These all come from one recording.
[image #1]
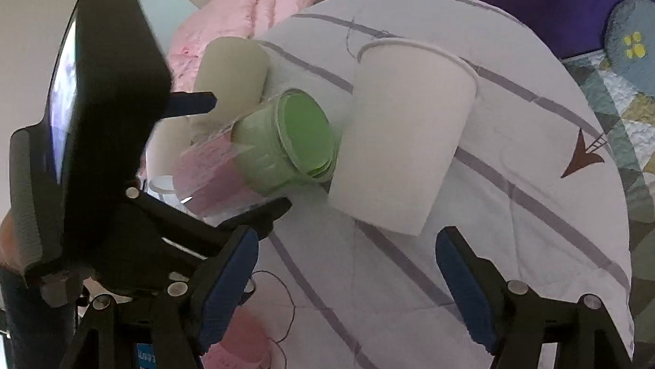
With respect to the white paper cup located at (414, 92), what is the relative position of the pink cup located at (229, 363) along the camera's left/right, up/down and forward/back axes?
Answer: left by 4.1 inches, down by 6.2 inches, forward by 0.4 inches
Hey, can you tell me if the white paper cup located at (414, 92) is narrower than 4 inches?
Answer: yes
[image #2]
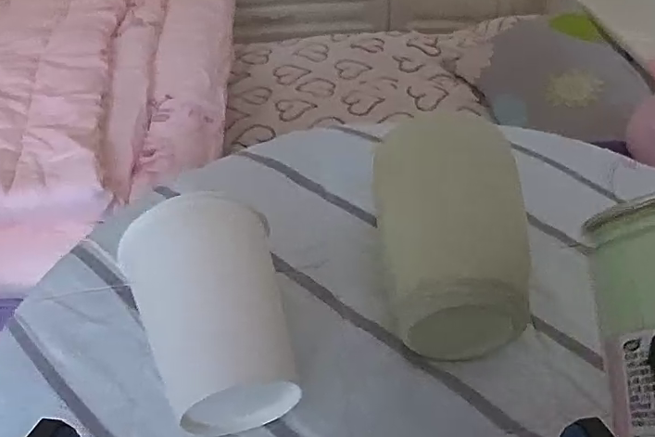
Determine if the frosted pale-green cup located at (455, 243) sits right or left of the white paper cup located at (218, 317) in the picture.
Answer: right
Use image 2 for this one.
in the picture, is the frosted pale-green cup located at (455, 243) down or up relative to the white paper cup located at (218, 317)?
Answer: up
